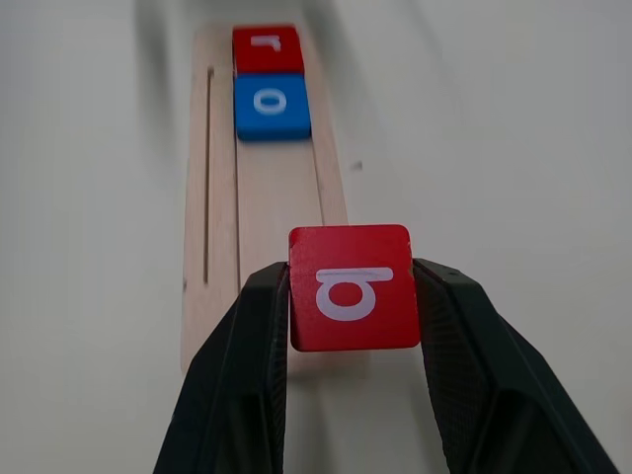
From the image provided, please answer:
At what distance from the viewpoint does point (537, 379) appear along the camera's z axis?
6.1 cm

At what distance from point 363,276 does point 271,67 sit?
0.122 metres

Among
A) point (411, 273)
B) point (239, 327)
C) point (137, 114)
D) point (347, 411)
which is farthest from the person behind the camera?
point (137, 114)

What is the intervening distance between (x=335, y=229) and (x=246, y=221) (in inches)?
2.34

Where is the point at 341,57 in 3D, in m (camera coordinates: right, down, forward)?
(0.015, -0.092, 0.199)

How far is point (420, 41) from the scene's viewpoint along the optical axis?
0.691 ft

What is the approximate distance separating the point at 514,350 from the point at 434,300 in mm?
23

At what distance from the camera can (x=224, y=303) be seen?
13.8cm

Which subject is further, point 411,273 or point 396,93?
point 396,93

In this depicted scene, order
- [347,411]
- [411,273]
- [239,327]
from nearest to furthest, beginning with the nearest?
[239,327], [411,273], [347,411]

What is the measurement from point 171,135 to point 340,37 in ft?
0.343

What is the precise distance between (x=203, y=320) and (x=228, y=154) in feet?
0.226

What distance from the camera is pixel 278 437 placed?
2.78 inches

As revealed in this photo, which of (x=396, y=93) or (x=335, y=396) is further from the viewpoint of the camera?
(x=396, y=93)

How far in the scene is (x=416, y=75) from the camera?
0.200m

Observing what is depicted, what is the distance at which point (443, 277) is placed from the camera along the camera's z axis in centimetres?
8.4

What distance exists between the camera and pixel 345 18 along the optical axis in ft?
0.696

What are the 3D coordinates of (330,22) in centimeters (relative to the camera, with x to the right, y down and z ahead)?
(1.0, -11.6, 20.9)

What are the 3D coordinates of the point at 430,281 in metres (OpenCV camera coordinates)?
(0.027, 0.010, 0.087)

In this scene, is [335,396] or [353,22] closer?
[335,396]

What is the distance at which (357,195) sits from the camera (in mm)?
167

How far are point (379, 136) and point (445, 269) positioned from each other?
0.339 ft

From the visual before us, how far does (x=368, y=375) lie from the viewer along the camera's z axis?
0.436 ft
